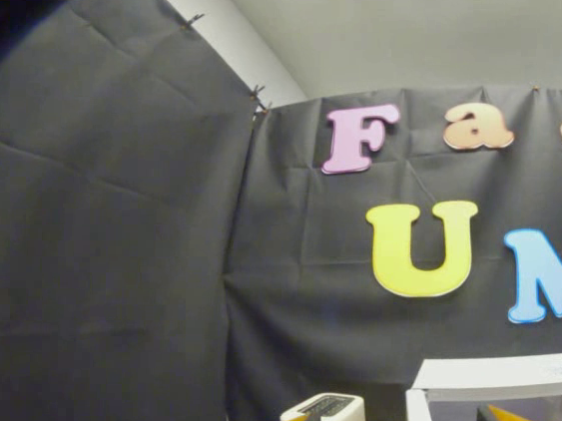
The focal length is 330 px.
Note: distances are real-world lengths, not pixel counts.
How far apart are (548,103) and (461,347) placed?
1.157m

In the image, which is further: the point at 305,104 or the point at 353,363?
the point at 305,104

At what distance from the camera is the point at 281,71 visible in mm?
2559

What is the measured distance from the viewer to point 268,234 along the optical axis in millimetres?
1142

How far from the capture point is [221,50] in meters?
1.891

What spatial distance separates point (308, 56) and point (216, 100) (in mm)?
1615

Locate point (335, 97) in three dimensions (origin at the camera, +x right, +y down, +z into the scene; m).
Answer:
(0.211, -0.605, 1.406)

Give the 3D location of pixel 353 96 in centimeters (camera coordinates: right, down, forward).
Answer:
(28.4, -60.0, 135.8)

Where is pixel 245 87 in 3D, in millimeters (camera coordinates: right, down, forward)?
(-219, -669, 1447)

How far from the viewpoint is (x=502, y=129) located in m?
0.946

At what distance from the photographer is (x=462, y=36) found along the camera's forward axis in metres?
1.823

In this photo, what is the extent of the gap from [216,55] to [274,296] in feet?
3.863

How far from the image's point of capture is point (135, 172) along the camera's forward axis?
0.903m

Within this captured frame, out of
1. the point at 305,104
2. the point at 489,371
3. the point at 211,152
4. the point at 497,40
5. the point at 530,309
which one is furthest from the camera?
the point at 497,40

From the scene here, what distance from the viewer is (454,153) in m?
0.999

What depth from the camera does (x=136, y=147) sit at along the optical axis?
914 millimetres

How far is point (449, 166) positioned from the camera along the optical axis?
986 mm

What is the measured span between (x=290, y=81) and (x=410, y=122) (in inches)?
72.89

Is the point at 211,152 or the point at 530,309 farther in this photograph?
the point at 211,152

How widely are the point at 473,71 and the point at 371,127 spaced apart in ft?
5.507

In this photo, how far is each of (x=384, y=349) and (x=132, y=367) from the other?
0.746m

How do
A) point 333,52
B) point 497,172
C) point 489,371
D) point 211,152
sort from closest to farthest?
point 489,371, point 497,172, point 211,152, point 333,52

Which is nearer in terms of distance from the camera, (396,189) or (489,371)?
(489,371)
